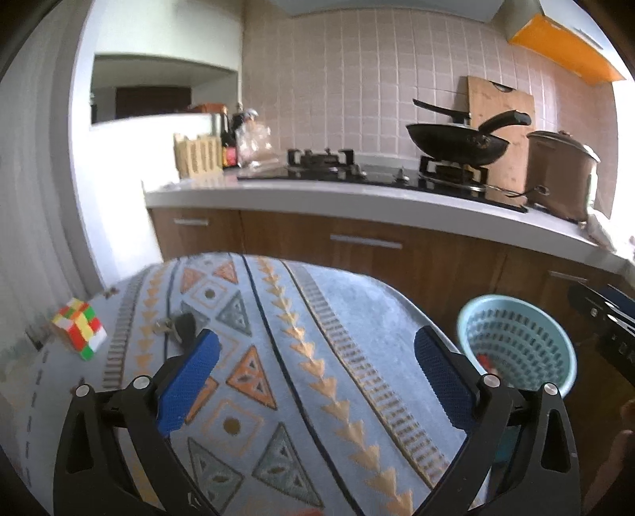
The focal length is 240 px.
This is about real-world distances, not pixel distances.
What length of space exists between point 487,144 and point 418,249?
0.325 metres

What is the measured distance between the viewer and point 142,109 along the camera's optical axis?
0.746 meters

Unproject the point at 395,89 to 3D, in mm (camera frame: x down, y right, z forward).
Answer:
(-678, 304, 741)

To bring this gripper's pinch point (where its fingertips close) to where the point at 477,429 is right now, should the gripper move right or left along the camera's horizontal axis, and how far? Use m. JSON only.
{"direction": "right", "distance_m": 0.043}

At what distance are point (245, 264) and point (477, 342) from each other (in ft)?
1.671

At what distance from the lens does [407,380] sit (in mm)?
217

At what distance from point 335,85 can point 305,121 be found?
0.681 feet

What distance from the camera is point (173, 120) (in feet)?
2.103

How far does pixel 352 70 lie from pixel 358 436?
1103 mm

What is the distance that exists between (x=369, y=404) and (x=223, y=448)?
5.37 inches

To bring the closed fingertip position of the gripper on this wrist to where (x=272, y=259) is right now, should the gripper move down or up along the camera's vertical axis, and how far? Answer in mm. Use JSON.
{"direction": "up", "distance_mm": 41}

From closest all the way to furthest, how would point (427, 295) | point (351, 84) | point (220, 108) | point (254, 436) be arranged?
point (254, 436), point (427, 295), point (351, 84), point (220, 108)

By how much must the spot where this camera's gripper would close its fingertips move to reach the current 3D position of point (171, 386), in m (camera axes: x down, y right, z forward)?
(0.006, -0.048, -0.068)

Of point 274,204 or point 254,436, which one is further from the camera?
point 274,204

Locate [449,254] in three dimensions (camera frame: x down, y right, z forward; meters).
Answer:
(-0.017, 0.256, 0.422)

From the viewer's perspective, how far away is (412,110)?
29.91 inches

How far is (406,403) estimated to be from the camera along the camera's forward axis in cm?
19.3

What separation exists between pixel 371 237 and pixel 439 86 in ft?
2.500

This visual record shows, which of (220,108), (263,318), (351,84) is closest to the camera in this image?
(263,318)

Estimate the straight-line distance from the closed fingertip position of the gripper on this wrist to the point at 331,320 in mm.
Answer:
167

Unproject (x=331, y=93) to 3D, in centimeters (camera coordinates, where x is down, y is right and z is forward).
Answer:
(-69.9, 5.7, 83.0)

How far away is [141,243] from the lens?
0.645 metres

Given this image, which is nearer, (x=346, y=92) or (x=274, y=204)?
(x=274, y=204)

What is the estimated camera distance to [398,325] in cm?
28.4

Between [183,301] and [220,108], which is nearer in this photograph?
[183,301]

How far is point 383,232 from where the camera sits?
0.449 metres

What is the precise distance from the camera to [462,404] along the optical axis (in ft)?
0.200
